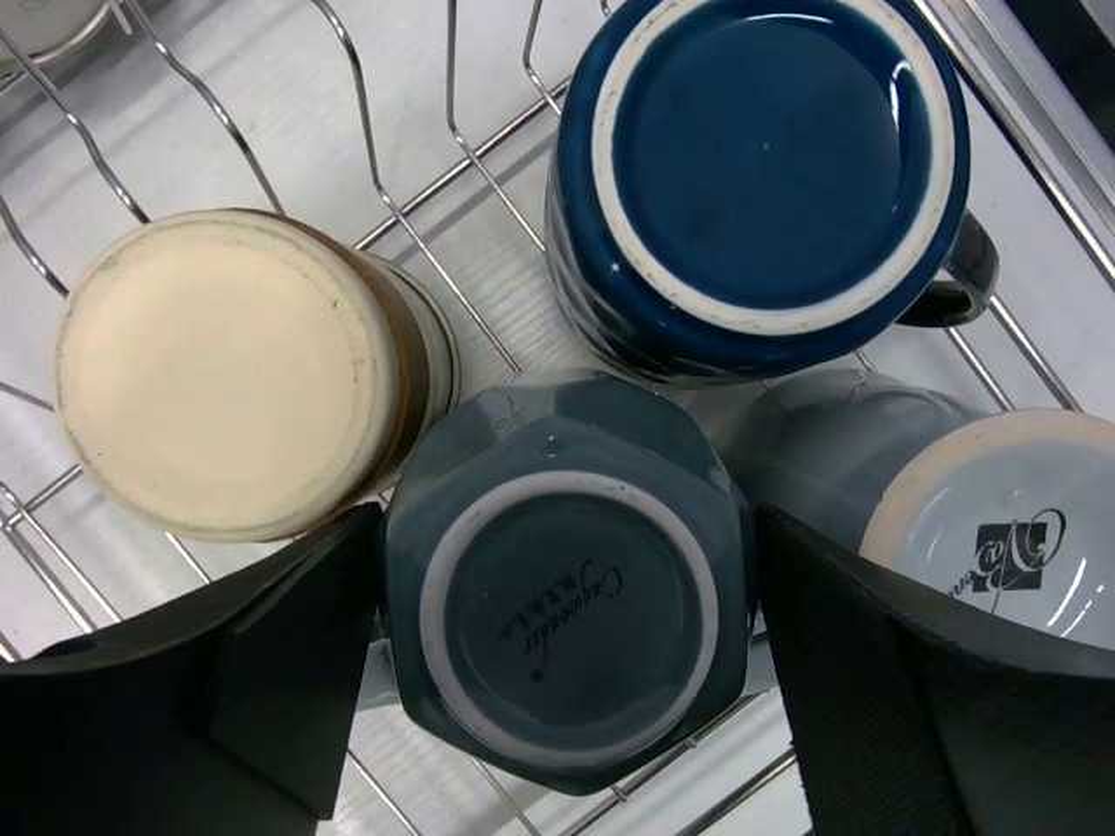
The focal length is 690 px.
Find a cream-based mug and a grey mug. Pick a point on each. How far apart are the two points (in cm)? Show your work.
Cream-based mug: at (218, 366), depth ≈ 12.9 cm
Grey mug: at (950, 523), depth ≈ 12.6 cm
Difference across the image ≈ 14.0 cm
Depth difference = 12.9 - 12.6 = 0.3 cm
Straight-line distance = √(difference across the image² + depth difference²) = √(14.0² + 0.3²) = 14.0 cm
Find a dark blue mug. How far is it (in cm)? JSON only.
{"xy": [756, 164], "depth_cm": 13.1}
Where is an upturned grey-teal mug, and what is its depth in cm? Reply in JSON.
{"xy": [565, 610], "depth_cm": 10.7}
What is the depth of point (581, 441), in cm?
10.7
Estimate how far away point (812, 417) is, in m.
0.17
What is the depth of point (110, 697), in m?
0.06
